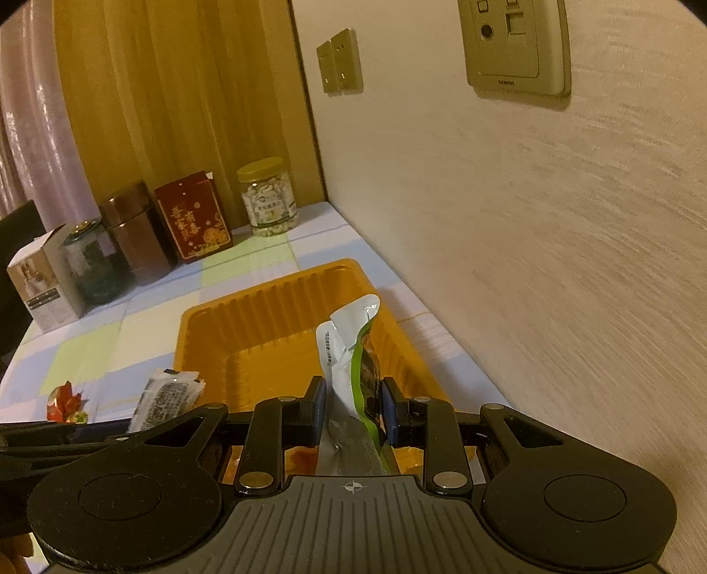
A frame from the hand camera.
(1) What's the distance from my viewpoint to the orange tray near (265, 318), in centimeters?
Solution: 37.2 cm.
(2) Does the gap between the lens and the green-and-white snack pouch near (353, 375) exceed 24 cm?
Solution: No.
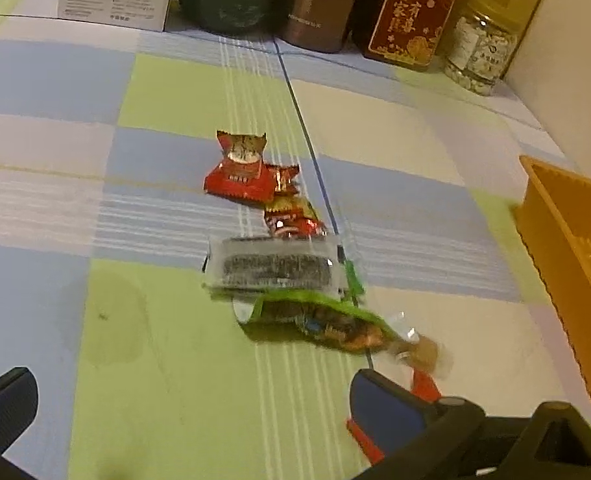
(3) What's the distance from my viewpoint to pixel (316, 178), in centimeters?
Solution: 41.6 cm.
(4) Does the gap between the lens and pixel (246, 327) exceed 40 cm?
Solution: No.
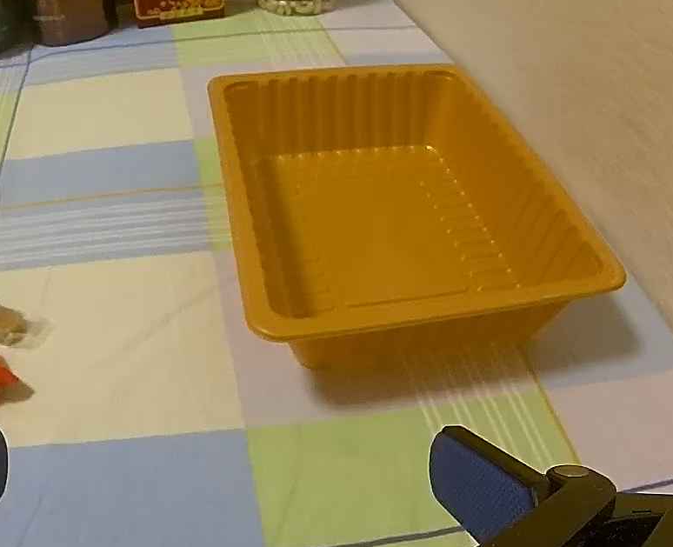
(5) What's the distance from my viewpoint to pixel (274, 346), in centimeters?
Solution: 38.0 cm.
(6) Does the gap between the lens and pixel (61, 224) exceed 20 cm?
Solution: Yes.
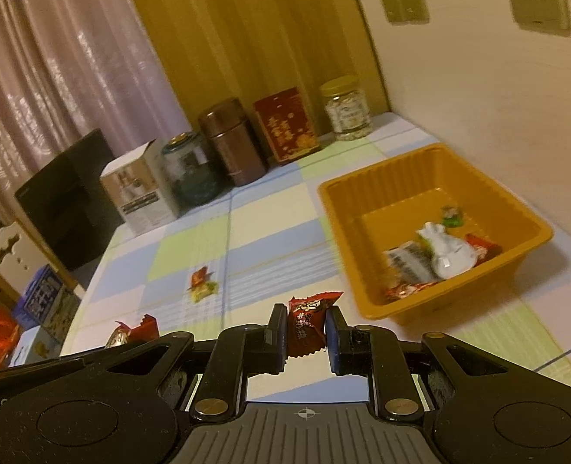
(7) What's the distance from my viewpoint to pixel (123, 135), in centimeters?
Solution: 152.1 cm.
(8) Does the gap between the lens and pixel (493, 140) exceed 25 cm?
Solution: Yes.
